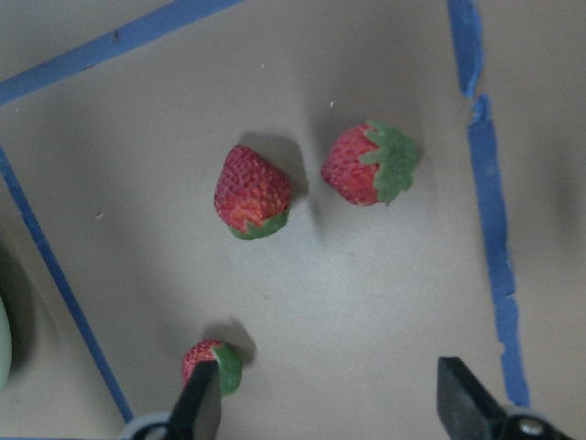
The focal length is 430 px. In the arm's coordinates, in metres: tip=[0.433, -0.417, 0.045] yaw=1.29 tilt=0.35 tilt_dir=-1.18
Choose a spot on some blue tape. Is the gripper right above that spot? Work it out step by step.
Blue tape: pixel (16, 86)
Where the gripper would land: (348, 308)
Error right in the image ≈ -0.166 m
Error up in the image ≈ 0.106 m
Image right, in the arm's axes = (cos(yaw), sin(yaw)) = (cos(1.29), sin(1.29)) = (0.277, 0.961)
Image up, in the arm's axes = (-sin(yaw), cos(yaw)) = (-0.961, 0.277)
Move = error right * image right + error up * image up = -0.166 * (0.277, 0.961) + 0.106 * (-0.961, 0.277) = (-0.148, -0.130) m
Goal = tip + move = (0.433, -0.417) + (-0.148, -0.130) = (0.285, -0.547) m
Distance to move = sqrt((-0.148)^2 + (-0.130)^2) = 0.197 m
Lined up (within 0.02 m)? 0.197 >= 0.02, so no
